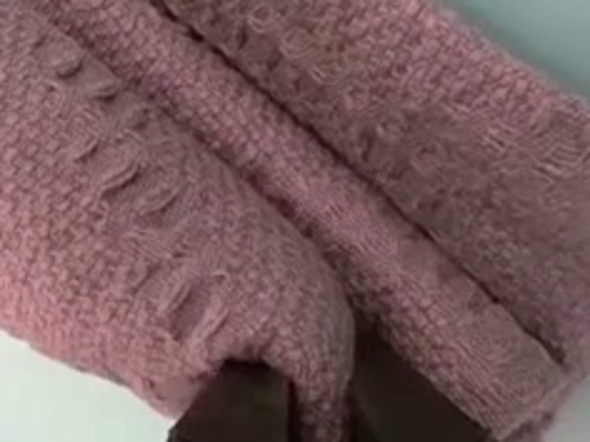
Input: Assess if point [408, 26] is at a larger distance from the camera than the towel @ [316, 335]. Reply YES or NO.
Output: YES.
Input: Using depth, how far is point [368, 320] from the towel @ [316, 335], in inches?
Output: 0.8 in.
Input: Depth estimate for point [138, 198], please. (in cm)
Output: 10.8 cm.
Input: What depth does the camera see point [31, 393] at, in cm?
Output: 23.7 cm.
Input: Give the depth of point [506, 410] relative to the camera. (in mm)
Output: 113 mm.
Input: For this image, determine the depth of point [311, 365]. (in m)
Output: 0.095 m.
